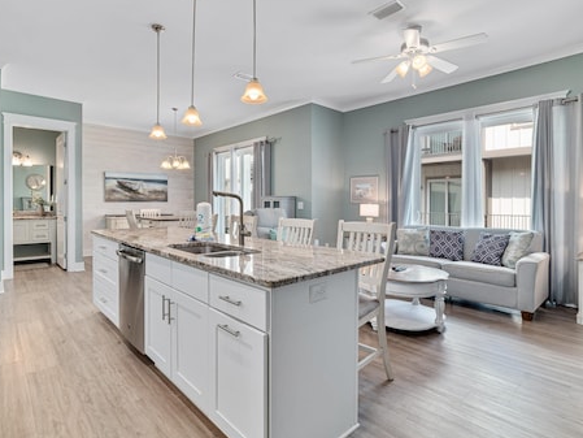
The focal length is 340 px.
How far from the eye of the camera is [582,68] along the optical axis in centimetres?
401

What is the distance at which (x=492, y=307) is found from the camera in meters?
4.14

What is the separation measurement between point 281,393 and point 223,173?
23.3ft

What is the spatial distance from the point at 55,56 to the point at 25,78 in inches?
45.3

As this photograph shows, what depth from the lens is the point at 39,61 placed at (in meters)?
4.00

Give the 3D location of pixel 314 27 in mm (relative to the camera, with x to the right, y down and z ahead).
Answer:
(227, -1959, 3378)

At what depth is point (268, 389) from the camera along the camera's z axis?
140 centimetres

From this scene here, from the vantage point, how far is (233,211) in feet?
26.8

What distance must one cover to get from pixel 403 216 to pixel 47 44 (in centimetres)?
531

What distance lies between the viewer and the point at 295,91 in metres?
5.39

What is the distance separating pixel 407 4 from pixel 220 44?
77.5 inches

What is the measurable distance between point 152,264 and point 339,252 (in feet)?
4.18

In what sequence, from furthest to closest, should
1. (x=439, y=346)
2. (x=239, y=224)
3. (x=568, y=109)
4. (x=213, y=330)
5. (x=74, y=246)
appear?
(x=74, y=246), (x=568, y=109), (x=439, y=346), (x=239, y=224), (x=213, y=330)

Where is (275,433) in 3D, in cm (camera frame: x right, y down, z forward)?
(-7, 89, 144)

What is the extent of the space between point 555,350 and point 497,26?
10.1 feet

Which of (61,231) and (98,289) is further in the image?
(61,231)

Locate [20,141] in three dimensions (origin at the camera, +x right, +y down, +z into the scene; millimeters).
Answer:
(-5626, -1618, 6534)

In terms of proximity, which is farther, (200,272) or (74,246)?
(74,246)

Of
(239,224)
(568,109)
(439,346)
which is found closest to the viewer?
(239,224)

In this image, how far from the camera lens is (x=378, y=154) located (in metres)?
5.92

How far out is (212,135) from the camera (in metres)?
8.21

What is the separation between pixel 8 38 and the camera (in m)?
3.41

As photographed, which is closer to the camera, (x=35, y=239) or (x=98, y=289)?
(x=98, y=289)
